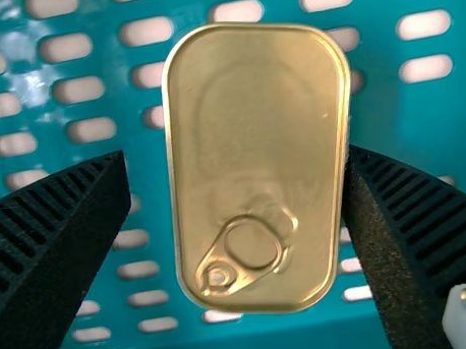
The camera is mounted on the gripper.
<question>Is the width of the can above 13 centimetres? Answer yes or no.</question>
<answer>no</answer>
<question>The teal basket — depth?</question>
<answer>around 16.2 centimetres</answer>
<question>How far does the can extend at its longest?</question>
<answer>around 9.9 centimetres</answer>
